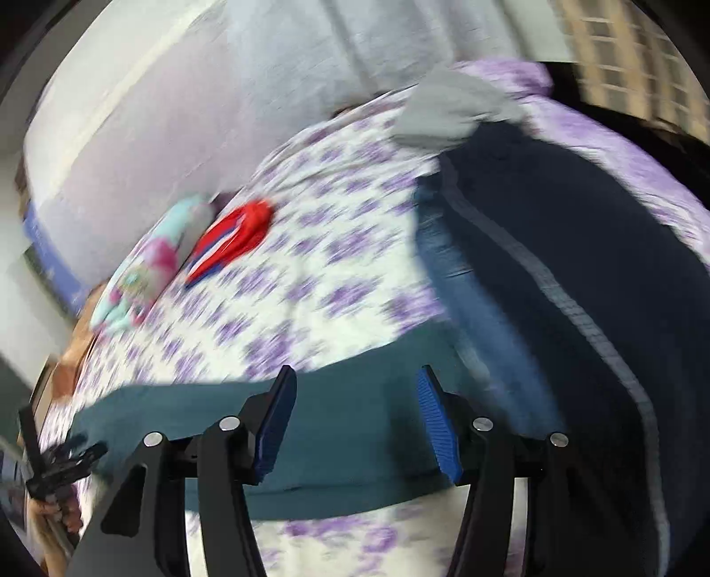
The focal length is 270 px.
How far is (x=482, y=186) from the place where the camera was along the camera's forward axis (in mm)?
211

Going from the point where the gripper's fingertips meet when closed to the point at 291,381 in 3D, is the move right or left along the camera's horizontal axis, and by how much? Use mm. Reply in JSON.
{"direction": "left", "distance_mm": 28}

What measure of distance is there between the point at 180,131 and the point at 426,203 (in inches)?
30.55

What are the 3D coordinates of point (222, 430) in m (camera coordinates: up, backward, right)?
(-0.037, -0.067, -0.039)

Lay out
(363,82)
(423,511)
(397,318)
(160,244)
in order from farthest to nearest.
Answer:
(160,244) → (363,82) → (397,318) → (423,511)

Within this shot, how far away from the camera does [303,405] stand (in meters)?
0.20

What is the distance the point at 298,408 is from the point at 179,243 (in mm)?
641

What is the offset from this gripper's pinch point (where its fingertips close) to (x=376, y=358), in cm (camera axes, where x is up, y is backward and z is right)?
(-0.7, -7.7, 1.4)

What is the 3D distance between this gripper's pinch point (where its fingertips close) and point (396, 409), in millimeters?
61

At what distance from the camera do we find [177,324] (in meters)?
0.42

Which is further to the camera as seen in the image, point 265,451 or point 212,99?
point 212,99

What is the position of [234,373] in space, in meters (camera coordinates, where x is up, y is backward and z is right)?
(-0.075, -0.259, -0.129)

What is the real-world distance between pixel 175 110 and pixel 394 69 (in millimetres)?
624

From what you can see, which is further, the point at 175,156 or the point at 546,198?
the point at 175,156

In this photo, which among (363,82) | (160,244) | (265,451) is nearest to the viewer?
(265,451)

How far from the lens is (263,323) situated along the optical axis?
299 mm

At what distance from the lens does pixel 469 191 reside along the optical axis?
0.22 m

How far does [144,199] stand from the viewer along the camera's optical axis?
0.69 meters

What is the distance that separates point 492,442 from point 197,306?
48.4 cm

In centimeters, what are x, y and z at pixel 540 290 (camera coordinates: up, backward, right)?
(0.7, -13.4, 10.7)

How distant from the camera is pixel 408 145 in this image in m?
0.48

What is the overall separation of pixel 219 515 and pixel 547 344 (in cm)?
15.8

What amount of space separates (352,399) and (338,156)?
0.52 metres

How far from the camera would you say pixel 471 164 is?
9.52 inches

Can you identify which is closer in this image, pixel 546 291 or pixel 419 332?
pixel 546 291

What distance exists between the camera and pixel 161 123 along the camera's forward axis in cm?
53.1

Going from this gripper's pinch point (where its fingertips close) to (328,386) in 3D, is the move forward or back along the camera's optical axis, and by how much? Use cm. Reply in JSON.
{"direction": "forward", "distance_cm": 7.7}
